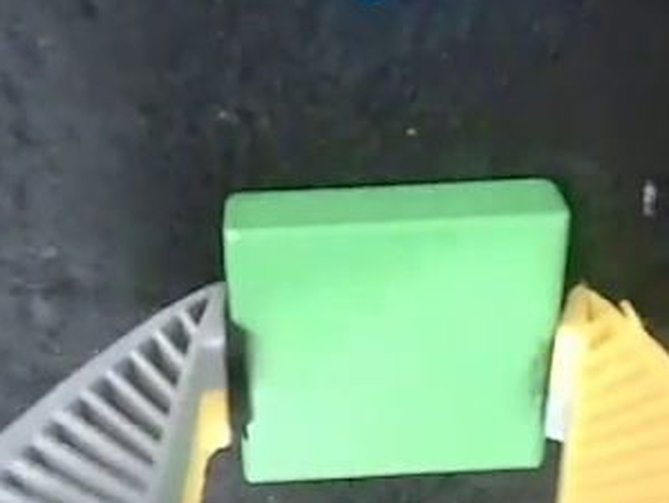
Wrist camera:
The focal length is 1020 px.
**Can you tell me which is farther away, the spot at column 647, row 477 or the spot at column 428, row 423?
A. the spot at column 428, row 423 B. the spot at column 647, row 477**
A. the spot at column 428, row 423

